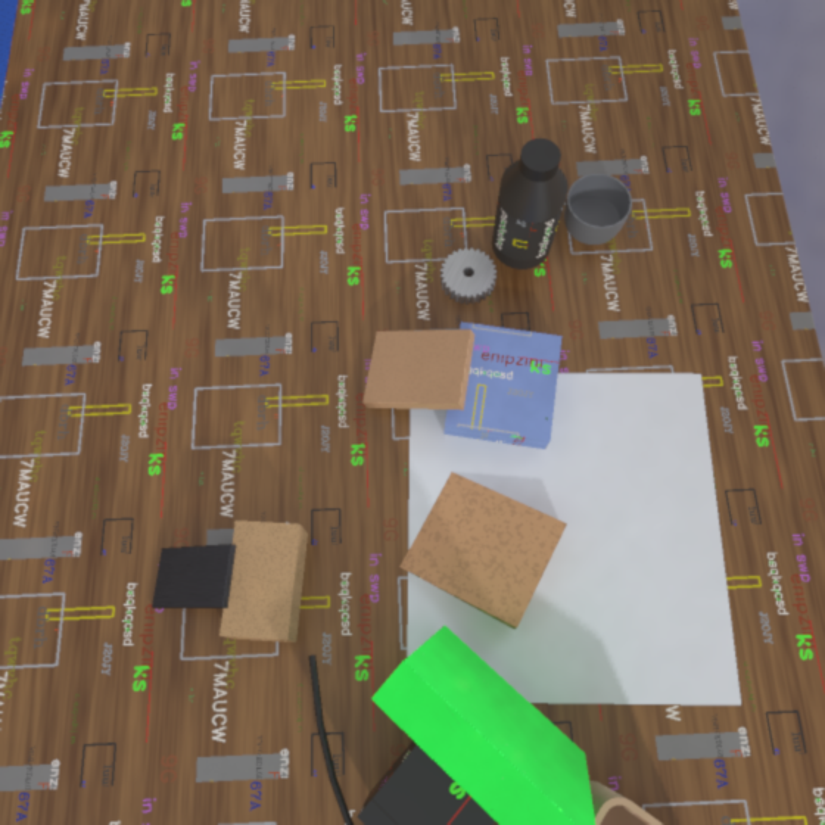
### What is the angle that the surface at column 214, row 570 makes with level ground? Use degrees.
33 degrees

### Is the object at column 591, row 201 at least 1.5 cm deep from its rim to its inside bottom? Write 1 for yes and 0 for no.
1

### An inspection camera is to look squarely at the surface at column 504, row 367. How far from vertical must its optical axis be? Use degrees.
0 degrees

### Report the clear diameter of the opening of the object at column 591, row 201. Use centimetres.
5.3 cm

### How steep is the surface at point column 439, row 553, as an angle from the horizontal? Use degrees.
12 degrees

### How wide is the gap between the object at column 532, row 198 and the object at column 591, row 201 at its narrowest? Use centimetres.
1.4 cm

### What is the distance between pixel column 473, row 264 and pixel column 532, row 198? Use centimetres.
9.2 cm

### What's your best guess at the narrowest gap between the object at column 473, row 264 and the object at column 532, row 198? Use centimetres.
1.1 cm

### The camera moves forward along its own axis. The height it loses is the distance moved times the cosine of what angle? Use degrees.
19 degrees

